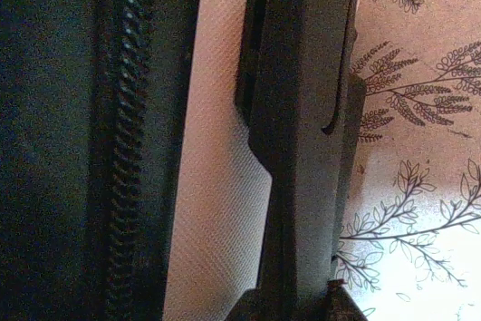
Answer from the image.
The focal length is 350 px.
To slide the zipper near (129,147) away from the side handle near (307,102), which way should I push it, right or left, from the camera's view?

left

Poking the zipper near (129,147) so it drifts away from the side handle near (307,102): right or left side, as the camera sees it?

right

